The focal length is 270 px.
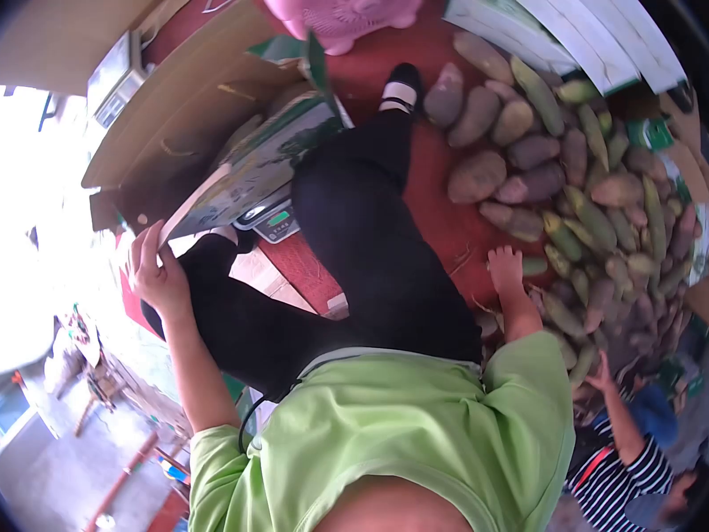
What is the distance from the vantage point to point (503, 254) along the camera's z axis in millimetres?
564

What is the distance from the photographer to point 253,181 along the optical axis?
0.424m

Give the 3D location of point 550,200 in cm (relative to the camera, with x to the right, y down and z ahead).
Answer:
(52.3, -17.3, 57.0)

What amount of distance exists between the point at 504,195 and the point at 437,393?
49.8cm

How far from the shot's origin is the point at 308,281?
2.451 ft

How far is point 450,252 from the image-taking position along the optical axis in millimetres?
644

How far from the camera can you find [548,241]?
58.1 centimetres

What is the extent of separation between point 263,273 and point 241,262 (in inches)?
3.25

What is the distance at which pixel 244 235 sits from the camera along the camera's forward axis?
2.179 feet

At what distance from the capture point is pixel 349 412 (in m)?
0.233

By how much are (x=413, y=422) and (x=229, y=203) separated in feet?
1.474

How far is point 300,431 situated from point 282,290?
55.8cm

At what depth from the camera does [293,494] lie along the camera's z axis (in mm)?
159

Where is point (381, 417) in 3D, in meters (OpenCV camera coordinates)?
(0.024, 0.135, 0.216)

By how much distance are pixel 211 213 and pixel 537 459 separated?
0.556 meters

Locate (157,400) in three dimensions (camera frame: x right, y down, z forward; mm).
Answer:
(-1253, 861, 1239)

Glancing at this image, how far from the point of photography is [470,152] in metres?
0.524
